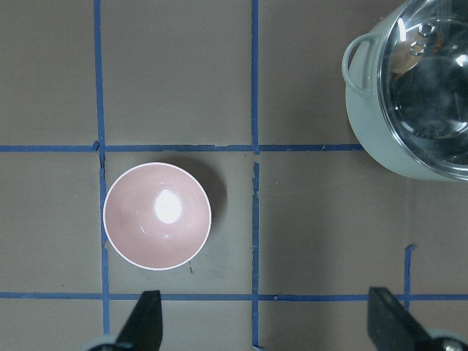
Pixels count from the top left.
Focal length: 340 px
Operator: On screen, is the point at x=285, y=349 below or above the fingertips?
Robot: below
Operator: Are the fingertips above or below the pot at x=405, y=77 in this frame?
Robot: below
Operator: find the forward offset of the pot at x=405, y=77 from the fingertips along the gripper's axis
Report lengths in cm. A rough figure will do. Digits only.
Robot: 33
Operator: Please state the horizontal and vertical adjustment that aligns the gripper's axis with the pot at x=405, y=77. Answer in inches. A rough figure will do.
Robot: 9 to the right and 6 up
